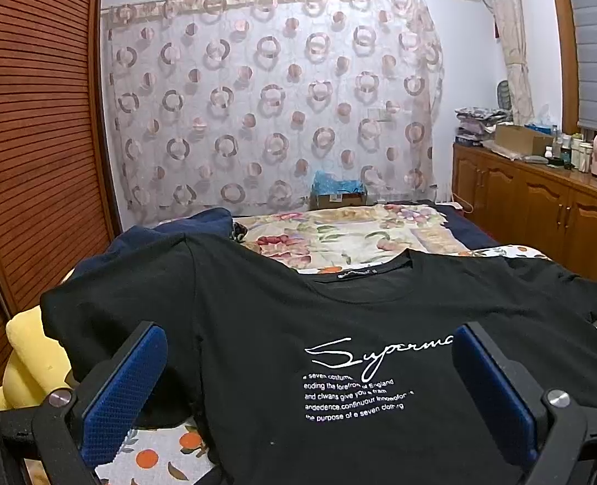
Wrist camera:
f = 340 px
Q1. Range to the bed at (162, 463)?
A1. 8.9 inches

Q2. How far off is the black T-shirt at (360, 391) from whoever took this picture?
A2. 11.3 inches

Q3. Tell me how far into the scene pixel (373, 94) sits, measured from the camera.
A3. 81.3 inches

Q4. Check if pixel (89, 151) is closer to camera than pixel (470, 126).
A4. Yep

